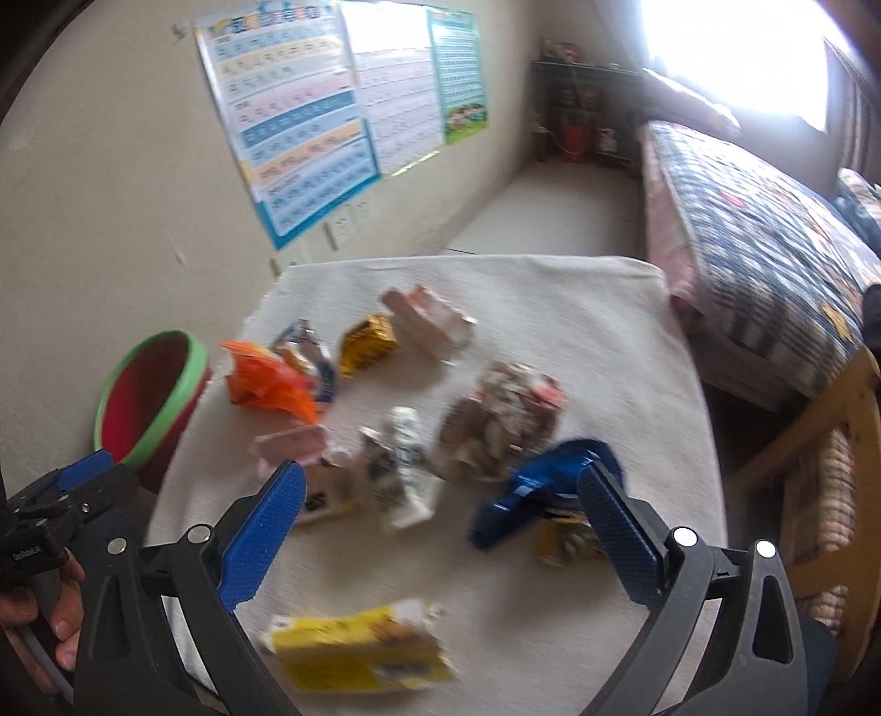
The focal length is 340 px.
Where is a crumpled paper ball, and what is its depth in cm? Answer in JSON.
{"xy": [501, 423], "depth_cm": 21.1}
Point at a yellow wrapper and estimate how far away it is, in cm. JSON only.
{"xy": [358, 645], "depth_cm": 13.6}
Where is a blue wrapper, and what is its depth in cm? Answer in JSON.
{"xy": [543, 489], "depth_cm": 18.8}
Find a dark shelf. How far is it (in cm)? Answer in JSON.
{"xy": [583, 109], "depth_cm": 158.0}
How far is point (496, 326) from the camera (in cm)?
34.1
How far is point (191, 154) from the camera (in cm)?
38.3
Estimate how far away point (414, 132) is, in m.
0.879
